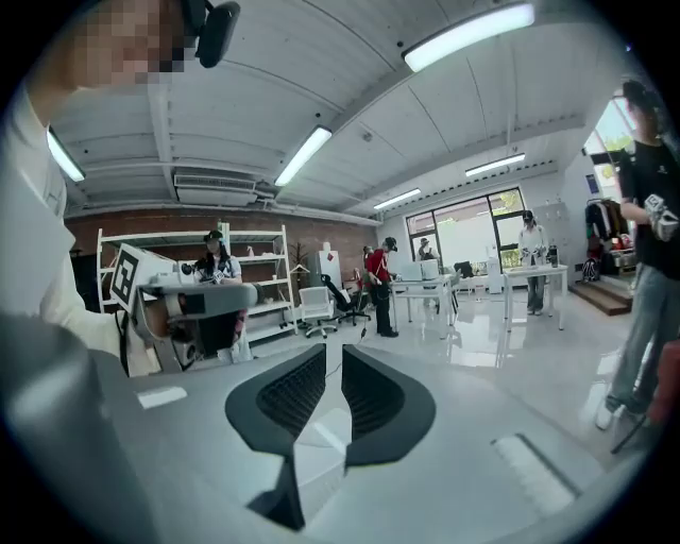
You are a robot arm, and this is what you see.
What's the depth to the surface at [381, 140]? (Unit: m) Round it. Estimated at 2.00 m.
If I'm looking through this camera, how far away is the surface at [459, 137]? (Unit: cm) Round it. 177 cm, roughly.
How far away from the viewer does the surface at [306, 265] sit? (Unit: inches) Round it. That's 147 in.
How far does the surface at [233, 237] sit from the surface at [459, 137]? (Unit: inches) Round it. Just about 162 in.
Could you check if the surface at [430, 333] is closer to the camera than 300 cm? Yep.
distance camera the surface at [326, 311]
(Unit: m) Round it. I'd say 2.61 m.
